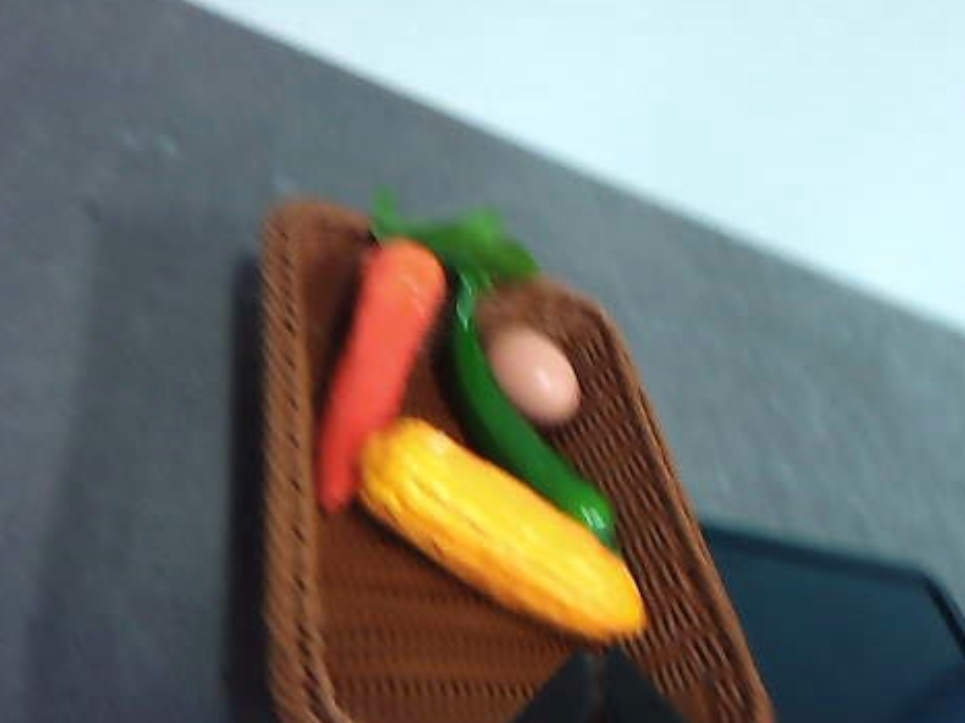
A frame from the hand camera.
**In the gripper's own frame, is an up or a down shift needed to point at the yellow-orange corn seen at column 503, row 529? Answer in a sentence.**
In the gripper's frame, pointing straight at the yellow-orange corn seen at column 503, row 529 requires the gripper to move down.

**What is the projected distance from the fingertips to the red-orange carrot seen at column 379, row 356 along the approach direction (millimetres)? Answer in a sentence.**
Measured along the approach axis, the fingertips are short of the red-orange carrot seen at column 379, row 356 by 298 mm.

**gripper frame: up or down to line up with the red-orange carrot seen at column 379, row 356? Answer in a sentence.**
In the gripper frame, the vertical direction toward the red-orange carrot seen at column 379, row 356 is down.

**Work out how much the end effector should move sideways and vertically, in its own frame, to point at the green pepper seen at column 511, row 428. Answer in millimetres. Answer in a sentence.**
The in-plane displacement from the gripper axis to the green pepper seen at column 511, row 428 amounts to 43 mm to the left and 79 mm down.

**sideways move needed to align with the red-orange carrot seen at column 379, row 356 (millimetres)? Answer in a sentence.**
The sideways correction needed to align the end effector with the red-orange carrot seen at column 379, row 356 is 98 mm to the left.

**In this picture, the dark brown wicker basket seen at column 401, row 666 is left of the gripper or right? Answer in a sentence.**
Measured against the claw, the dark brown wicker basket seen at column 401, row 666 lies left.

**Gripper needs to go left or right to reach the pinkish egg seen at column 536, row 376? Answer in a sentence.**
With respect to the fingers, the pinkish egg seen at column 536, row 376 is located on the left.

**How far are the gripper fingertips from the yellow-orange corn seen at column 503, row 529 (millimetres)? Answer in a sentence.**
The gap from the gripper tips to the yellow-orange corn seen at column 503, row 529 is around 257 mm.

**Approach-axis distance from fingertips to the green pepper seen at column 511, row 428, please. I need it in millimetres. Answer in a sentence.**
The approach-axis offset between the TCP and the green pepper seen at column 511, row 428 is 327 mm.

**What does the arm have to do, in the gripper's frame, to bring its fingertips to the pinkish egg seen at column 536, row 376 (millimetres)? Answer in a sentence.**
The hand-frame displacement from the fingertips to the pinkish egg seen at column 536, row 376 is 33 mm to the left, 63 mm down and 360 mm forward.

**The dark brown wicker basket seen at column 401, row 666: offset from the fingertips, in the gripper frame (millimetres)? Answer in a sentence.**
The TCP reaches the dark brown wicker basket seen at column 401, row 666 after a tool-frame translation of 76 mm to the left, 133 mm down and 203 mm forward.

